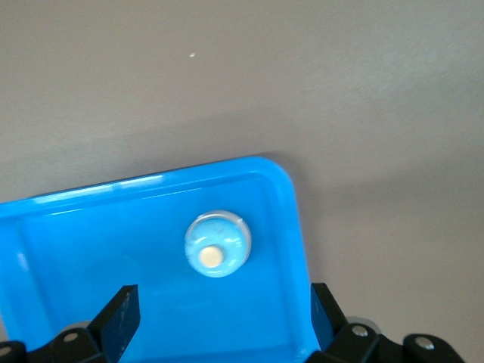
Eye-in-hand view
Estimate the blue bell's real width, not how big it looks in the image. Use centimetres. Roughly is fine.
6 centimetres.
Compute the depth of the blue bell in camera coordinates. Use centimetres. Roughly is fine.
26 centimetres.
